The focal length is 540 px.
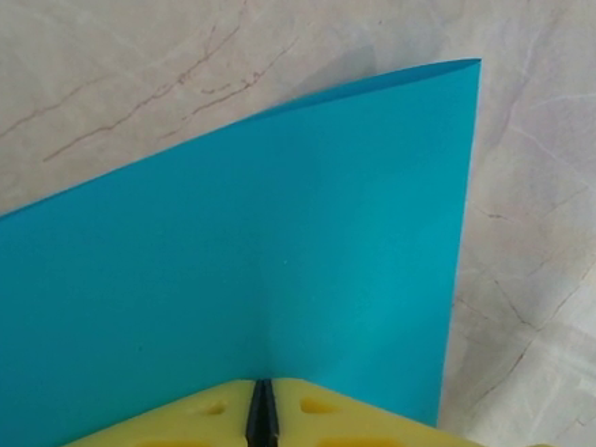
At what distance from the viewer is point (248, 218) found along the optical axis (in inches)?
3.04

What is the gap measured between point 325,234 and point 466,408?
9.1cm

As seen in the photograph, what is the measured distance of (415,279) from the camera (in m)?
0.111

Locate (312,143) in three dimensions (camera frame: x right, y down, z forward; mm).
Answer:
(2, -12, 80)

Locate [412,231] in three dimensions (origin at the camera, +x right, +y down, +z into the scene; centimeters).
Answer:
(2.2, 0.1, 10.5)

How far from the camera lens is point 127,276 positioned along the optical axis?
0.068 metres

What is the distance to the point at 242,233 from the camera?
0.077m

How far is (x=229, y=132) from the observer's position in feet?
0.230

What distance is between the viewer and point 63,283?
2.45 inches

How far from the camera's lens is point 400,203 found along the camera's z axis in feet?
0.325

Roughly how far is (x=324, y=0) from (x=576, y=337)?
0.168 meters

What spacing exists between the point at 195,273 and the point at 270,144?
21mm

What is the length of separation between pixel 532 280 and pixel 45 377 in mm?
131

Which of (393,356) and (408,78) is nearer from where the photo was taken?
(408,78)

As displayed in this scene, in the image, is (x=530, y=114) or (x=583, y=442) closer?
(x=530, y=114)

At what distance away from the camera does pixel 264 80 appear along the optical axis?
72 millimetres

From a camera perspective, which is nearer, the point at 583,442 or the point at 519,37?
the point at 519,37

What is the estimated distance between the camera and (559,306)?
0.570 ft

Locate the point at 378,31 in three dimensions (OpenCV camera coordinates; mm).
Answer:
(12, -30, 83)

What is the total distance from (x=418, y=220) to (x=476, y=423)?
0.088 metres

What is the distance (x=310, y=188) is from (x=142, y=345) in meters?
0.034

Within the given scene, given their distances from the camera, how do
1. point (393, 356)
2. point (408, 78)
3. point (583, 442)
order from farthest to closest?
point (583, 442) → point (393, 356) → point (408, 78)

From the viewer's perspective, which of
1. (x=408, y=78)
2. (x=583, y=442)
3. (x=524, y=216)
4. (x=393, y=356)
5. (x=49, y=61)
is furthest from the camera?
(x=583, y=442)
